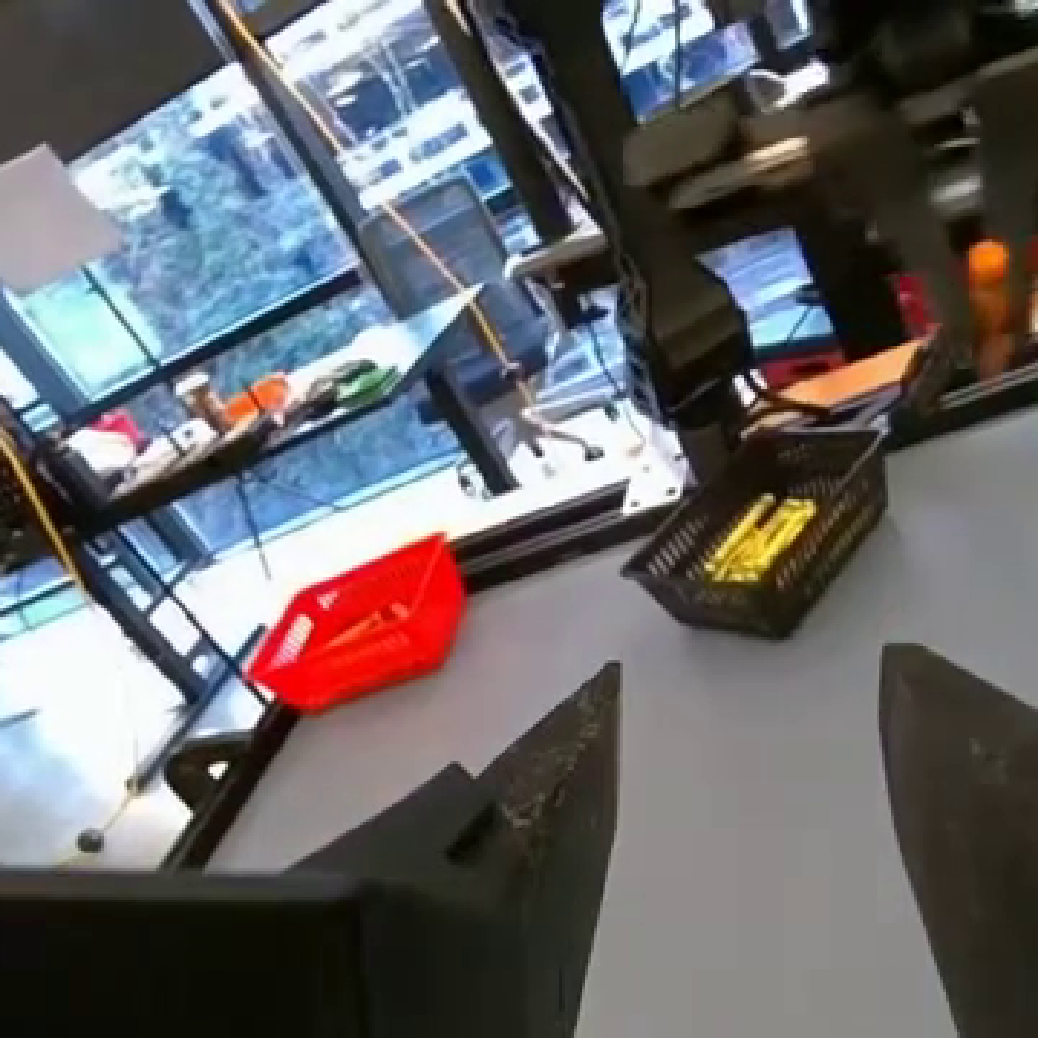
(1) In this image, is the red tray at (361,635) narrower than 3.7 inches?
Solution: no
